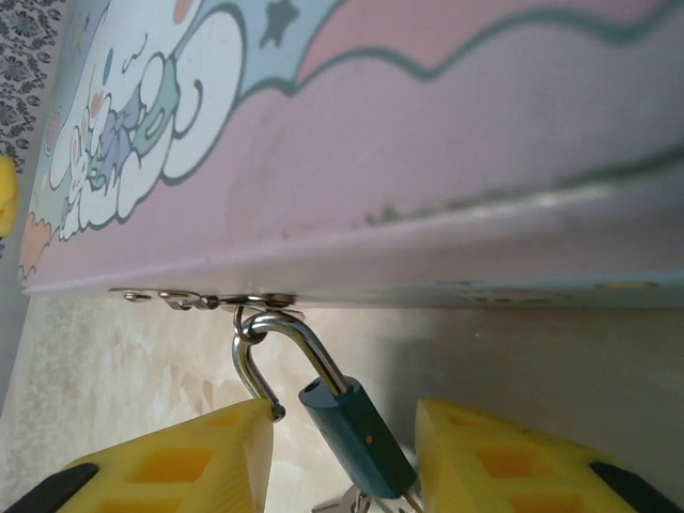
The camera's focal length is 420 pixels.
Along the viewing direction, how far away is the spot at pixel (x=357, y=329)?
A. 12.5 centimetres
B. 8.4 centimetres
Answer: A
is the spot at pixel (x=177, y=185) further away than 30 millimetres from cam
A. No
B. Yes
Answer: B
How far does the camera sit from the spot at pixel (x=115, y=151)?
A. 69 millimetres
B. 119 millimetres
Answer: A
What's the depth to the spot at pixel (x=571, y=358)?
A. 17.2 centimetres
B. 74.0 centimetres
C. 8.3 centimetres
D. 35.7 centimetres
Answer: C
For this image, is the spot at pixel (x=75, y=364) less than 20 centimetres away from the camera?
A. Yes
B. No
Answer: B
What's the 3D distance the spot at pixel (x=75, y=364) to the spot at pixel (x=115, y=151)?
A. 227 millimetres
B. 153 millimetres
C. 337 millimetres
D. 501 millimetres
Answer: C
